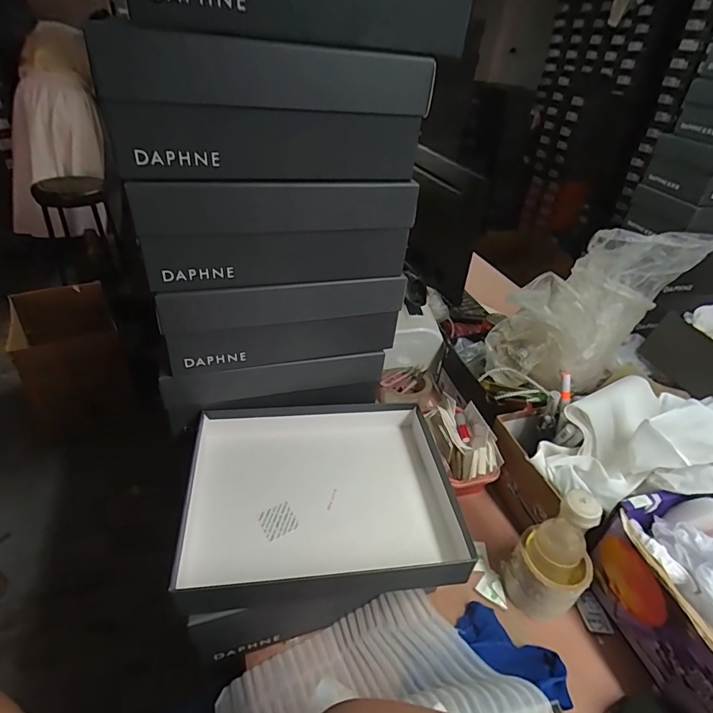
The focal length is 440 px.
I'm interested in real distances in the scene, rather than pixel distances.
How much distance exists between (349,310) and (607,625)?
0.519 metres

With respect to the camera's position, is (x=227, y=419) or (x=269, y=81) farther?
(x=227, y=419)

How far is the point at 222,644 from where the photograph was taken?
0.475 m

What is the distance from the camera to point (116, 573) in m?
1.230

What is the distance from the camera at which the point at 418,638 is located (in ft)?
1.636

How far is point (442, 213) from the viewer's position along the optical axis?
3.209 feet

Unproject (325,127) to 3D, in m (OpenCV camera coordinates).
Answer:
(-0.031, -0.230, 0.442)

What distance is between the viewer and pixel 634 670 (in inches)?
20.70

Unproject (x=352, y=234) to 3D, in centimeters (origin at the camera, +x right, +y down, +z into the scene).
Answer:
(-0.4, -14.1, 50.8)

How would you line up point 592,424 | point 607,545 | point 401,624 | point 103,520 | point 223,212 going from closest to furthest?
point 223,212
point 401,624
point 607,545
point 592,424
point 103,520

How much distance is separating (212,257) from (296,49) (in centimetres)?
21.1

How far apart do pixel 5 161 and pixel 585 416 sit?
2378mm

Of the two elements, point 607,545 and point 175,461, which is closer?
point 607,545

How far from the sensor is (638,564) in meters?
0.508

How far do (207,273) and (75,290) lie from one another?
136.3 centimetres

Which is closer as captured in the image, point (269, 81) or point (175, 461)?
point (269, 81)

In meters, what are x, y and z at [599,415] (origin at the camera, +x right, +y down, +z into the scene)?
(0.350, 0.085, 0.633)

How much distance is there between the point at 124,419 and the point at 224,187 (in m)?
1.237

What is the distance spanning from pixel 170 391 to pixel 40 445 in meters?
1.183

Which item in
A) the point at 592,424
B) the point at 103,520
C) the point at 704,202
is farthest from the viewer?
the point at 103,520

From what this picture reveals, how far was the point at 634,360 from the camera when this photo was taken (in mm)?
817

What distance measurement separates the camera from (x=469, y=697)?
407 mm

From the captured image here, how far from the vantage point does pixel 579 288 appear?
76.9 cm
